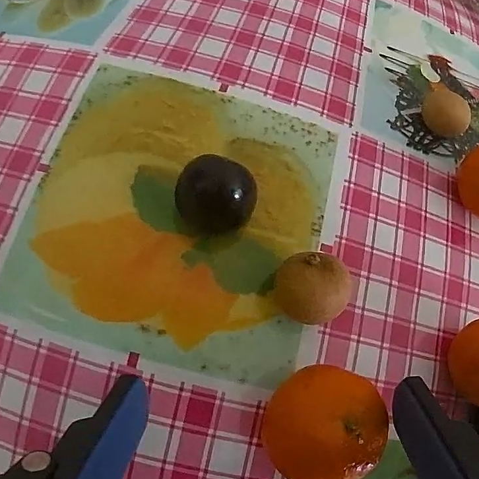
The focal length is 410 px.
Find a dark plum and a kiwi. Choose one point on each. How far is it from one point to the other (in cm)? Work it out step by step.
Dark plum: pixel (214, 194), depth ≈ 13.0 cm
Kiwi: pixel (313, 286), depth ≈ 13.0 cm
Difference across the image ≈ 4.3 cm
Depth difference = 13.0 - 13.0 = 0.0 cm
Distance = √(difference across the image² + depth difference²) = √(4.3² + 0.0²) = 4.3 cm
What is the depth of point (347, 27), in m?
0.198
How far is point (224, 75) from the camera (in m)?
0.169
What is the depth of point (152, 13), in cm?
17.0
